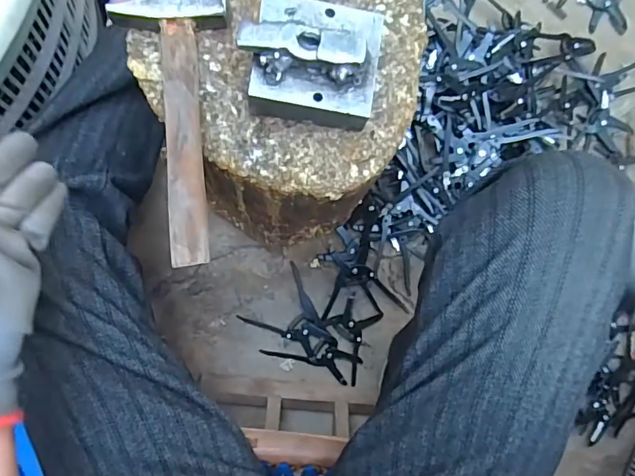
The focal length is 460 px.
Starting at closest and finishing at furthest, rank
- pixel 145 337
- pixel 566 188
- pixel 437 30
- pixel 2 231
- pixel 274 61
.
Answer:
pixel 2 231 → pixel 566 188 → pixel 274 61 → pixel 145 337 → pixel 437 30

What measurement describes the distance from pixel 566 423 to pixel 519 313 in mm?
93

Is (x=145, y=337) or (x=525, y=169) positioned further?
(x=145, y=337)

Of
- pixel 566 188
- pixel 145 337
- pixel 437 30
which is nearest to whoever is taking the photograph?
pixel 566 188

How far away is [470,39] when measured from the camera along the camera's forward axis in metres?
0.675

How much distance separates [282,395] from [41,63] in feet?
1.615

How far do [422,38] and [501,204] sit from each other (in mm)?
171

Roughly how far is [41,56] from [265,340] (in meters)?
0.444

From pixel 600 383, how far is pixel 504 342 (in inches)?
19.75

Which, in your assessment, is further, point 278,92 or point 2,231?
point 278,92

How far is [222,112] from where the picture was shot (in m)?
0.381

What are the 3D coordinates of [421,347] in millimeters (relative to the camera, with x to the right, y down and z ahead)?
(81, 86, 356)

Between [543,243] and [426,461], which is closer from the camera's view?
[543,243]

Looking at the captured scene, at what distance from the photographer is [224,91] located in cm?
38.5

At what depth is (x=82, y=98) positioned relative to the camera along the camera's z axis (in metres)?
0.469

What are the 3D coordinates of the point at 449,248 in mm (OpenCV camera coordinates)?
(99, 10, 354)

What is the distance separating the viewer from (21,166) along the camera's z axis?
28.0 cm

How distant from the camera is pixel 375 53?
14.41 inches

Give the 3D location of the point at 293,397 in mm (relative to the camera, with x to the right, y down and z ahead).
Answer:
(-36, 233, 650)

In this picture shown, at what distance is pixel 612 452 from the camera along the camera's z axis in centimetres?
68.7

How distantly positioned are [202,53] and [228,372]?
18.30 inches

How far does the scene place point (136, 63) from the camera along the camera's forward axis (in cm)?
38.2

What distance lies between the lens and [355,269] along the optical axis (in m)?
0.681
